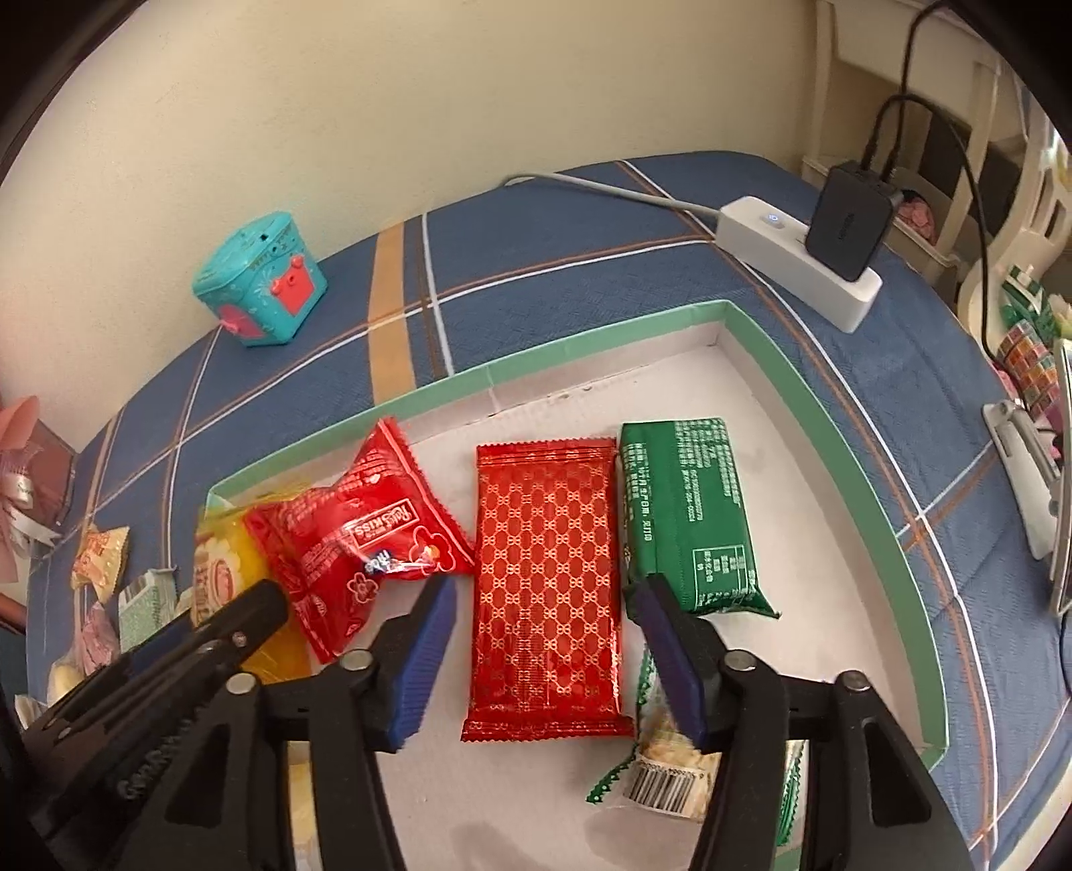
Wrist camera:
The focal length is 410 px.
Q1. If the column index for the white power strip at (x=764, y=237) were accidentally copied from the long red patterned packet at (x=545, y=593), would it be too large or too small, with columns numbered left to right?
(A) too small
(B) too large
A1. A

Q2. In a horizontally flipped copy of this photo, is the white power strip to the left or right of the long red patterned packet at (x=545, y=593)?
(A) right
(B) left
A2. B

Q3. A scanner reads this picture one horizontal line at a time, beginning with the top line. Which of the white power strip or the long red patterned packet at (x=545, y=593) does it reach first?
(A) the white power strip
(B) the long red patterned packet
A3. A

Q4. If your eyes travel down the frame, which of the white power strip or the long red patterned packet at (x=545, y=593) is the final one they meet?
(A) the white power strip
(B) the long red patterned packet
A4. B

